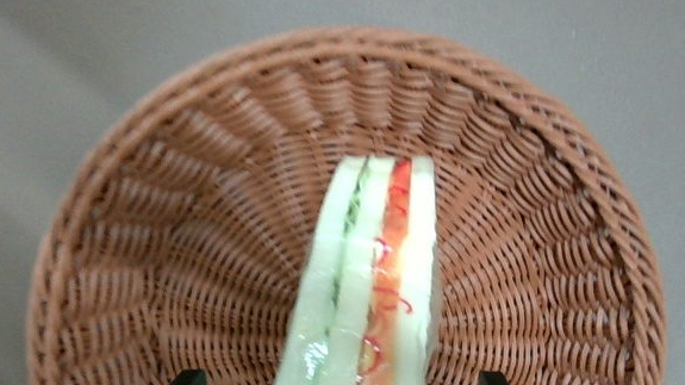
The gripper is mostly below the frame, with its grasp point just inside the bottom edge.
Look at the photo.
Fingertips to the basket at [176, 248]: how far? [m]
0.136

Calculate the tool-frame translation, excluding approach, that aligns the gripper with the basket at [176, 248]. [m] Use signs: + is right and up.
[-0.097, 0.028]

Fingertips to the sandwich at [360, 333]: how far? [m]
0.017

